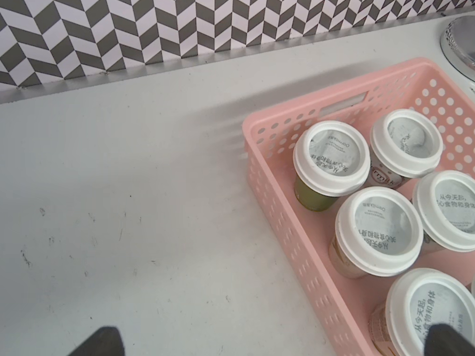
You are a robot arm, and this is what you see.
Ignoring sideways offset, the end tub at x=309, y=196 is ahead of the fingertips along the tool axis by twenty centimetres.
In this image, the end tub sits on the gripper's right.
